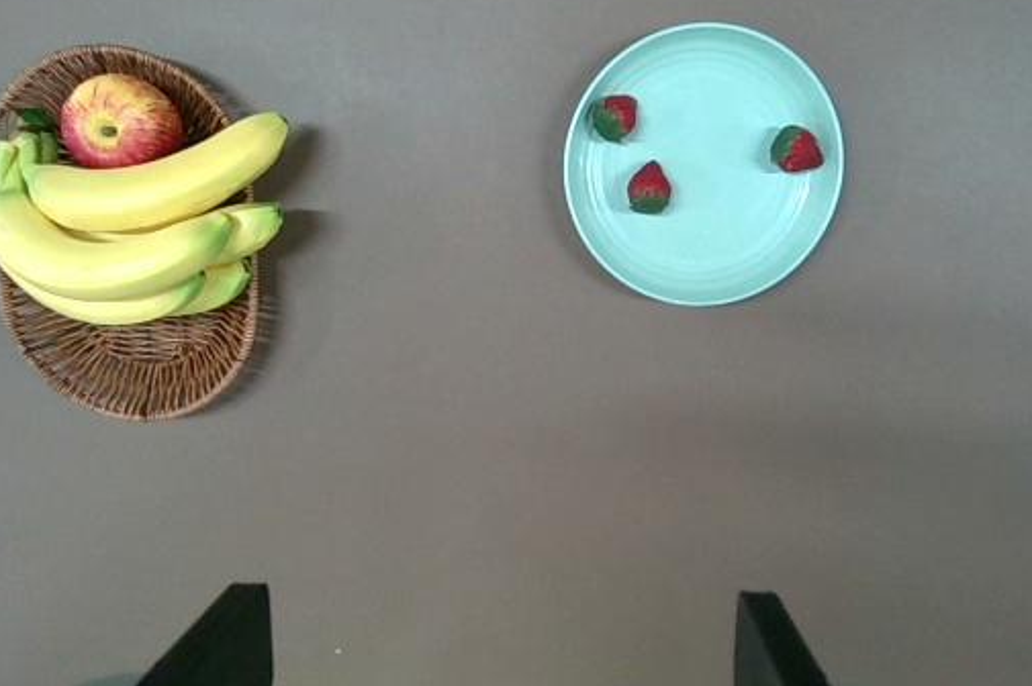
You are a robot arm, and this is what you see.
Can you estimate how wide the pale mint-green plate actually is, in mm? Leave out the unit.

199

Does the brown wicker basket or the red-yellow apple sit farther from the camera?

brown wicker basket

